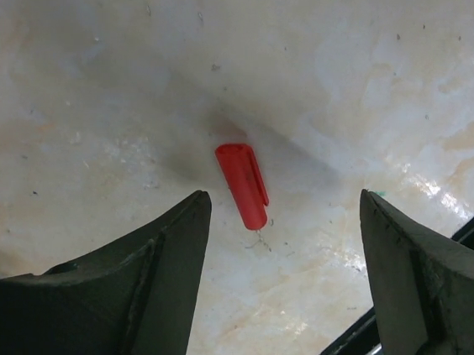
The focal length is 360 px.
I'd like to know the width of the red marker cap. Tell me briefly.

Probably around 15 mm.

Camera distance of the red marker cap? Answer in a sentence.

The camera is 156 mm from the red marker cap.

